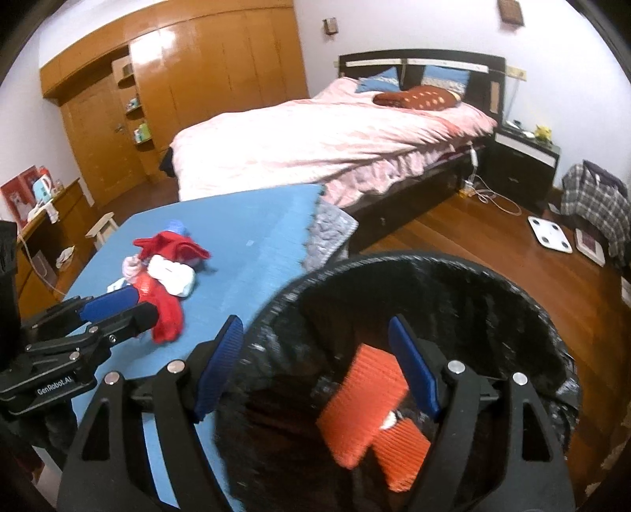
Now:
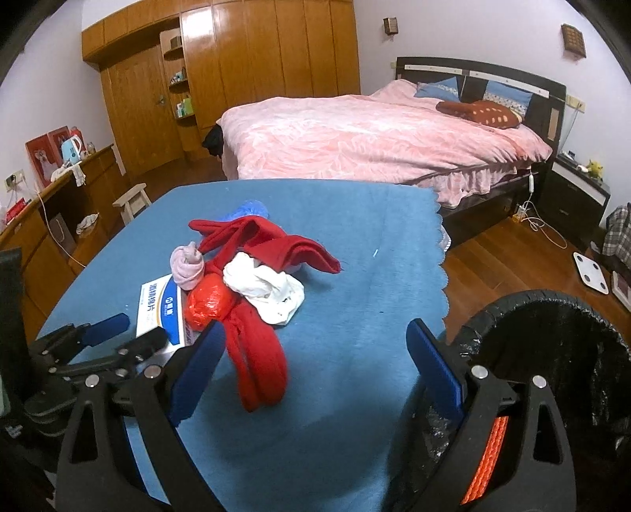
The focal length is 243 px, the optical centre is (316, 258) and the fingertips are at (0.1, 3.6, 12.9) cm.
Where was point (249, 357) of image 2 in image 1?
[159, 313]
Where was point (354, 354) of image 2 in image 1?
[220, 309]
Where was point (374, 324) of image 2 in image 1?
[235, 289]
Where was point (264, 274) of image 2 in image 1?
[167, 265]
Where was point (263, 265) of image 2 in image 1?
[166, 260]
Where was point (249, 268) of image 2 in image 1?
[161, 263]
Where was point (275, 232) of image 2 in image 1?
[173, 239]
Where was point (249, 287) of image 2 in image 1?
[161, 275]
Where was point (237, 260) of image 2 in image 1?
[154, 259]
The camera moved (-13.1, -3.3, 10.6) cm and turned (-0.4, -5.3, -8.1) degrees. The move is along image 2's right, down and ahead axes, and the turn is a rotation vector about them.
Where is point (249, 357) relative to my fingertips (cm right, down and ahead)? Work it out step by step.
In image 1: (159, 313)
Lens distortion: noticeable, but triangulation still works here
Corrected for the turn = (159, 313) rotated by (0.4, 5.3, 8.1) degrees = (184, 288)
Shift in y = 288 - 357 = -69 px
Pixels from centre = 288 - 258 = 30 px
Depth = (focal length × move down - pixels from centre × move ahead) / shift = (243 × (-3.3) - 30 × 10.6) / (-69) = (-801.9 - 318) / (-69) = -1119.9 / (-69) = 16.2 cm
Right of the camera ≈ -4.9 cm
Down from the camera ≈ 7.2 cm
From the fingertips = (right, down, depth) - fingertips = (-4.9, 7.2, 16.2) - (0.1, 3.6, 12.9) = (-5.0, 3.6, 3.3) cm
Between the fingers? no
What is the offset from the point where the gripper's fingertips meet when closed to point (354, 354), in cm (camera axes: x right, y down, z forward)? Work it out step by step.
In image 1: (220, 309)
Lens distortion: too large to triangulate
Depth by eye ≈ 18.5 cm
Right of the camera ≈ 3.1 cm
Down from the camera ≈ 7.8 cm
From the fingertips = (right, down, depth) - fingertips = (3.1, 7.8, 18.5) - (0.1, 3.6, 12.9) = (3.0, 4.2, 5.6) cm
Between the fingers? no
